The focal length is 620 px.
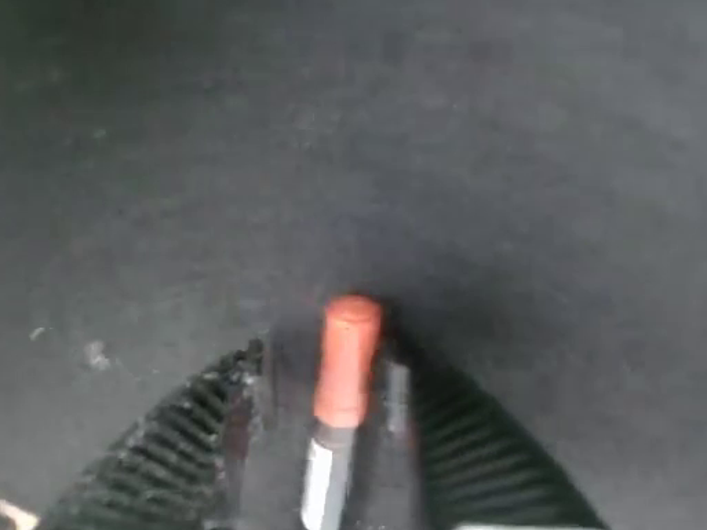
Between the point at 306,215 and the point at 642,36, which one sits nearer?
the point at 642,36

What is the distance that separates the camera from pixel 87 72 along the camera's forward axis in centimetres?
9.8

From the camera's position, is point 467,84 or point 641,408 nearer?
point 467,84

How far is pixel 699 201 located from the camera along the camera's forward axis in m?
0.098

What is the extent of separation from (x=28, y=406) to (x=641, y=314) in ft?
0.439

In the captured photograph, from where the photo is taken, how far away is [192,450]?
0.317 ft

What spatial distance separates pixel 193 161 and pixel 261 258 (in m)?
0.021

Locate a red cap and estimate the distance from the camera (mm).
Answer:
(345, 346), 116 mm

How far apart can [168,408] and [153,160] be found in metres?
0.042

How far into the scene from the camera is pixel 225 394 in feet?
0.357

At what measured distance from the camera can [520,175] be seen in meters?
0.099

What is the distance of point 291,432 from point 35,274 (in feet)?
0.205

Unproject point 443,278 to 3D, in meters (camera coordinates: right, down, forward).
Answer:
(0.016, 0.002, 0.111)

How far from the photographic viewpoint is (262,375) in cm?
12.0

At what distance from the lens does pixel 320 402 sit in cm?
12.4

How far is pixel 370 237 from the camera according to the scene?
4.28 inches

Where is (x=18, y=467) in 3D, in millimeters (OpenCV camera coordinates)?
(-87, 53, 159)

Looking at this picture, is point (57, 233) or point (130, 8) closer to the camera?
point (130, 8)
